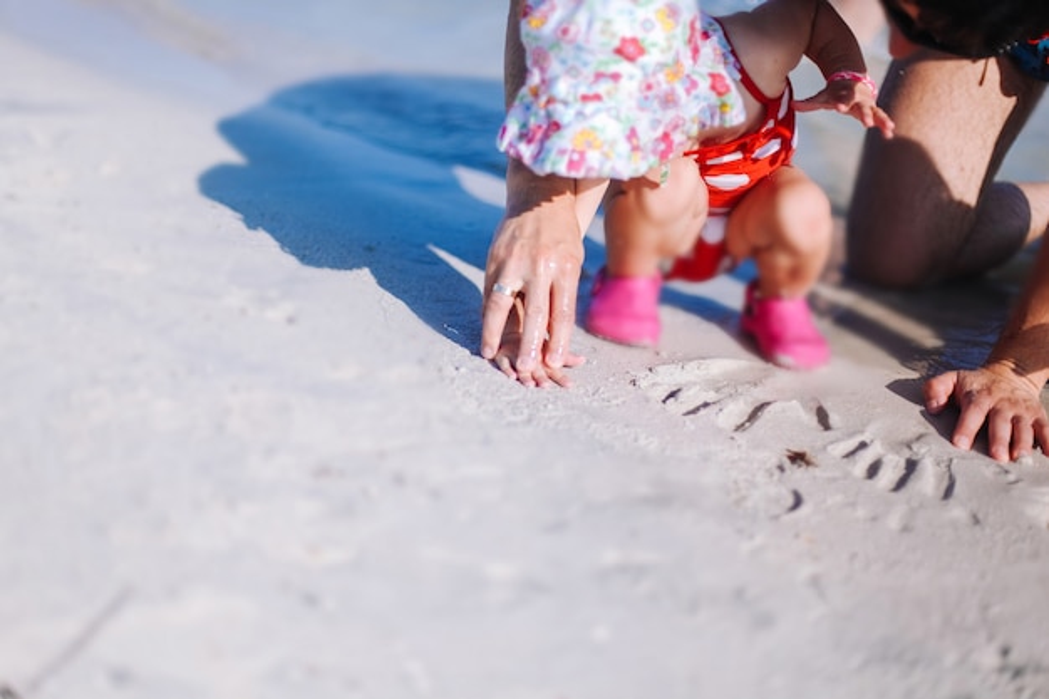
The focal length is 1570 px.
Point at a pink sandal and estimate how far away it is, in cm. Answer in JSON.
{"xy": [785, 331], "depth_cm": 147.0}
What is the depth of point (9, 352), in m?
1.16
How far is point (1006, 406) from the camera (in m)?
1.34
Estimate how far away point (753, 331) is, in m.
1.52
